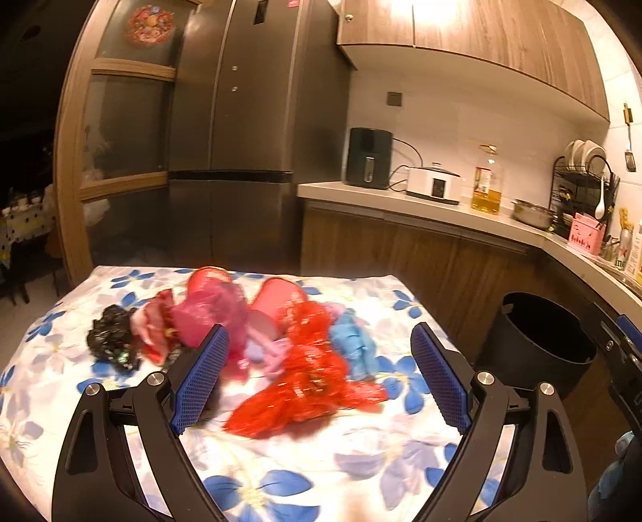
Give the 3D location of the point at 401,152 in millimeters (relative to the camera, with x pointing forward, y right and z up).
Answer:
(1233, 456, 612)

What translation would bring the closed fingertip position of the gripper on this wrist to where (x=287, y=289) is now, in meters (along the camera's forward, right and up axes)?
(0.216, -0.045, -0.003)

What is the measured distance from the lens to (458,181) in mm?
962

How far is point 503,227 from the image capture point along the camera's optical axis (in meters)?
0.692

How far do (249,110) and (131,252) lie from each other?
0.938 metres

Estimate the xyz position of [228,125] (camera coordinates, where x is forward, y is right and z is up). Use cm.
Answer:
(82.1, -35.5, 53.7)

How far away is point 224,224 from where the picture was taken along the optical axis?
3.214ft

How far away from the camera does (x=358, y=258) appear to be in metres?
0.954

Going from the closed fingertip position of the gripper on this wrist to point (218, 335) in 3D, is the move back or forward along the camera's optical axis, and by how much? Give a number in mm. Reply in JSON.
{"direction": "back", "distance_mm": 31}

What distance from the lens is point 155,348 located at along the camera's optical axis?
9.24 inches

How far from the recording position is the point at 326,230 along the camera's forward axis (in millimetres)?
969

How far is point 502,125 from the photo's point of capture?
95.1cm

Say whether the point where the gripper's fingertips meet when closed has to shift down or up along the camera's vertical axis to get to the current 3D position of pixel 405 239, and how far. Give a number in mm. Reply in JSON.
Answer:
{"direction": "up", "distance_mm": 119}

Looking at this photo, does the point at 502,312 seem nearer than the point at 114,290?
Yes

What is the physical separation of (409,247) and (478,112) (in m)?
0.977

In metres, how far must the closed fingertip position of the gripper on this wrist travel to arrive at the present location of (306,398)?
0.092

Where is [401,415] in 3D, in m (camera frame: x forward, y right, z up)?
(0.219, 0.088, -0.163)

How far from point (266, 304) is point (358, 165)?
3.190ft

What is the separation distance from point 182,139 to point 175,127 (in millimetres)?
105

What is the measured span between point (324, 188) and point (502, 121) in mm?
1142

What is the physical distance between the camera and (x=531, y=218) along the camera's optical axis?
87.5cm

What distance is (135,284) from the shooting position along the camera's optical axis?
397mm

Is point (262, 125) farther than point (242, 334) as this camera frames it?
Yes

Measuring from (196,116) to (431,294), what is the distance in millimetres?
1248

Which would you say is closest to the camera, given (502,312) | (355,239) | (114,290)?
(502,312)

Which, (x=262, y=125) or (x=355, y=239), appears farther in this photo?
(x=355, y=239)

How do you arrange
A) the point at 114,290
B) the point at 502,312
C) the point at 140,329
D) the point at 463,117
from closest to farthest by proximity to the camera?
the point at 140,329, the point at 502,312, the point at 114,290, the point at 463,117
